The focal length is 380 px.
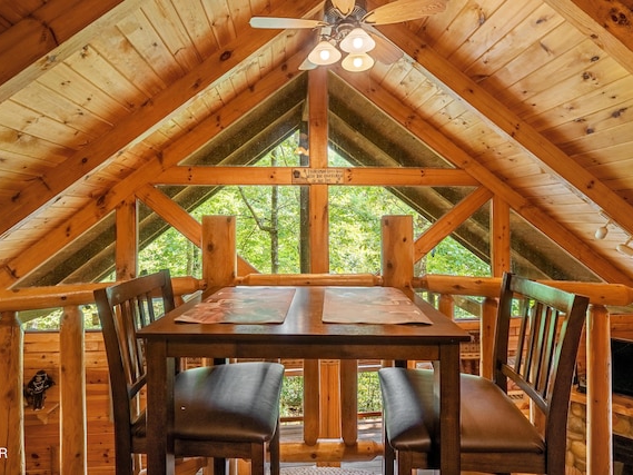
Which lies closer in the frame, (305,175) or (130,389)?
(130,389)

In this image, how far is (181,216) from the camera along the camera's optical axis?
3.75 meters

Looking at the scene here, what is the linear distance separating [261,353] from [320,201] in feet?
9.74

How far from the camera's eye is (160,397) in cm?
95

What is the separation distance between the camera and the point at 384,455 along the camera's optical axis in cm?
139

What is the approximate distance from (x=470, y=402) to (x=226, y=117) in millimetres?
3335

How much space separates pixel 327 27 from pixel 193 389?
1.99 metres

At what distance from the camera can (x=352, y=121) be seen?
13.2ft

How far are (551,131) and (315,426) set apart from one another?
2642 mm

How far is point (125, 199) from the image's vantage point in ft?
12.1

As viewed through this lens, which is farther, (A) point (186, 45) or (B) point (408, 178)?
(B) point (408, 178)

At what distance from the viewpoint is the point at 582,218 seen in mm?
3491

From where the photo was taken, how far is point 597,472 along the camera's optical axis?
1.34 meters

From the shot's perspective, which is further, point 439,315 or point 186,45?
point 186,45

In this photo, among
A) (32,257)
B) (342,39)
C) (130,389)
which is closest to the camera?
(130,389)

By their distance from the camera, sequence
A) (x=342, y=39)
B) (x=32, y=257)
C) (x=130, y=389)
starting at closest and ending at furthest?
(x=130, y=389)
(x=342, y=39)
(x=32, y=257)

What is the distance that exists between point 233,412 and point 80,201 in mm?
3193

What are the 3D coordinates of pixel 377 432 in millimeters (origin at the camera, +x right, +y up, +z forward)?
(660, -2101, 4075)

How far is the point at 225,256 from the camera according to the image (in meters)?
1.69

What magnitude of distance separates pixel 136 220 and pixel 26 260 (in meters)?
0.99

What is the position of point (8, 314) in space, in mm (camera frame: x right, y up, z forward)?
(-1076, -268, 1309)

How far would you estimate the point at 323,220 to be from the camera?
383cm

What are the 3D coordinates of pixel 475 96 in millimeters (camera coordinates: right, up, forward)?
(1192, 1058, 2835)
